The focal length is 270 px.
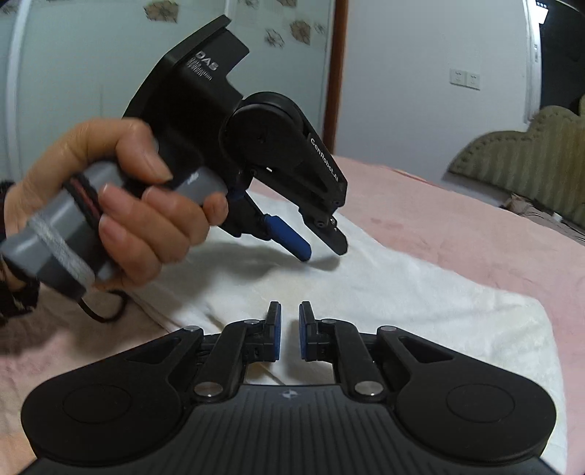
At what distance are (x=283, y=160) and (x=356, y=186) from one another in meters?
0.378

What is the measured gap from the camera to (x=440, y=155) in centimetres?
117.3

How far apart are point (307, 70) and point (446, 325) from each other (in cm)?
141.2

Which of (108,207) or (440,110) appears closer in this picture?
(108,207)

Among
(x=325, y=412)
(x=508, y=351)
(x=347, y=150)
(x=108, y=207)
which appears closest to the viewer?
(x=325, y=412)

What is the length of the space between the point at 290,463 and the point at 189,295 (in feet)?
0.484

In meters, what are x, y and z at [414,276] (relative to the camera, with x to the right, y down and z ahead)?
(0.104, 0.024, 0.214)

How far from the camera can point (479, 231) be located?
0.367m

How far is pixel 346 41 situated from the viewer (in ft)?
4.034

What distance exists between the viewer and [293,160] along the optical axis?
0.139m

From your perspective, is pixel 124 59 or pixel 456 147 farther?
pixel 456 147

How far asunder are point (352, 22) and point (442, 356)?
175.1cm

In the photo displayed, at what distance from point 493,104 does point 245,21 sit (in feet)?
3.843

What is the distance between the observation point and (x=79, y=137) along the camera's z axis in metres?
0.107

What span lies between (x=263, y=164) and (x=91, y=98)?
735 mm

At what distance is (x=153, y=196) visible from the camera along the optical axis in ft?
0.401

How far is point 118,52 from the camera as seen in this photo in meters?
0.500

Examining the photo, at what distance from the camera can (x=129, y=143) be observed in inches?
4.40

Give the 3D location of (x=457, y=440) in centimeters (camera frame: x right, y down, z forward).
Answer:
(3.2, 3.7, 3.5)

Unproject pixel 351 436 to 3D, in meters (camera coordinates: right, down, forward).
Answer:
(0.012, 0.036, 0.042)

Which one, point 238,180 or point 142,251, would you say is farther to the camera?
point 238,180

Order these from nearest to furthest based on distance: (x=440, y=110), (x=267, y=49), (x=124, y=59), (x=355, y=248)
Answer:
1. (x=355, y=248)
2. (x=124, y=59)
3. (x=267, y=49)
4. (x=440, y=110)

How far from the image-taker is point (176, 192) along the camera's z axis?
13.2 centimetres
